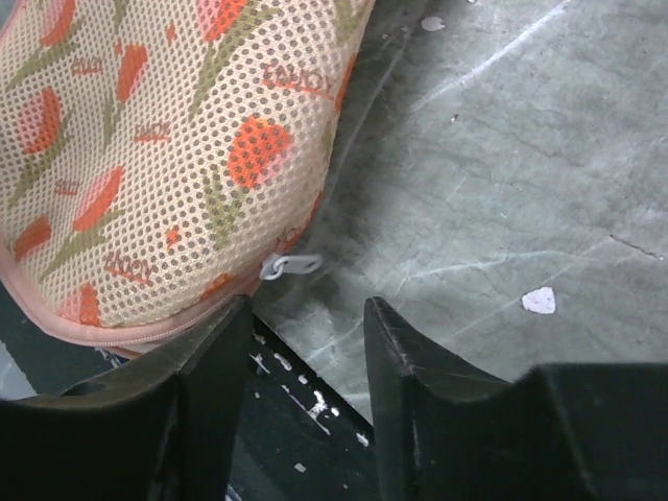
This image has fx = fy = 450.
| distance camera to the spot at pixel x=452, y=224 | 16.0 centimeters |
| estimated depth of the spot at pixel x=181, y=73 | 14.3 centimeters |
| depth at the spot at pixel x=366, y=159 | 17.4 centimeters |
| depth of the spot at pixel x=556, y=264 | 14.5 centimeters |
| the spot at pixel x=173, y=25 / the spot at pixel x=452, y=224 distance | 11.6 centimeters |
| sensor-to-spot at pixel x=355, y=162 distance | 17.6 centimeters |
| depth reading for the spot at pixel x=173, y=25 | 14.9 centimeters |
